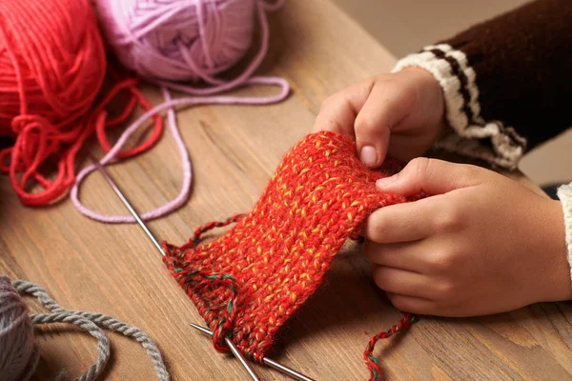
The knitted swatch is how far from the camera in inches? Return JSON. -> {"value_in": 15.9}
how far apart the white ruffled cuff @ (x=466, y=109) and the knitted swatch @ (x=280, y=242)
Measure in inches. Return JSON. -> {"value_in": 5.0}
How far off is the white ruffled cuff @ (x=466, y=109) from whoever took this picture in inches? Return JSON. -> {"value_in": 18.0}
